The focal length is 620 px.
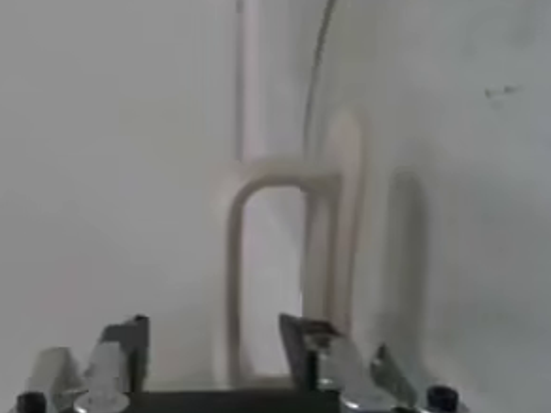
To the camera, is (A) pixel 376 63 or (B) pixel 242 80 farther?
(B) pixel 242 80

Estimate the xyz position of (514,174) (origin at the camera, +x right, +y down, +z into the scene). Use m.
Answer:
(0.064, -0.009, 0.180)

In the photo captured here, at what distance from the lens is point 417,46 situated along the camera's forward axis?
232 mm

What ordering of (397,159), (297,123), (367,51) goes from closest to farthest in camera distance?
(397,159)
(367,51)
(297,123)

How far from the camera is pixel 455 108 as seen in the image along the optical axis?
0.684 ft

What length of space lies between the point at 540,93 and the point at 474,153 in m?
0.035

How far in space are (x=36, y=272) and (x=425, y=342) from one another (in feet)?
1.703

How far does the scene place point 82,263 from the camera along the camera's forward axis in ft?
2.151

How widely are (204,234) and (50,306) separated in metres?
0.191

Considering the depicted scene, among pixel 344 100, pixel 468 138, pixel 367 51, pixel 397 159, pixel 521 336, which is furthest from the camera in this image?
pixel 344 100

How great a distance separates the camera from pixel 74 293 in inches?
26.15

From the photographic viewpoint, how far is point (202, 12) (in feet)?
1.981

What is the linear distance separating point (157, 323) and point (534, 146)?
576 mm

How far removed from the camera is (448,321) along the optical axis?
219mm

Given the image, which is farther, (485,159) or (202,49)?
(202,49)

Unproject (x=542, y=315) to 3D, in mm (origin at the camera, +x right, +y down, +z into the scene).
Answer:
(67, 28, 170)

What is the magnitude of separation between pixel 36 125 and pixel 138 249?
6.71 inches

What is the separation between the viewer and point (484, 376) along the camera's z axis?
0.650 ft

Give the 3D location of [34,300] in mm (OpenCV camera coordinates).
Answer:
(-266, 105, 659)

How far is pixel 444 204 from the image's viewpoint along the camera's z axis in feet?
0.717

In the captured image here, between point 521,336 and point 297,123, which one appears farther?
point 297,123

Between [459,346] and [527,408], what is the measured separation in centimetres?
3.6

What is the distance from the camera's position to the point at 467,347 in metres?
0.207
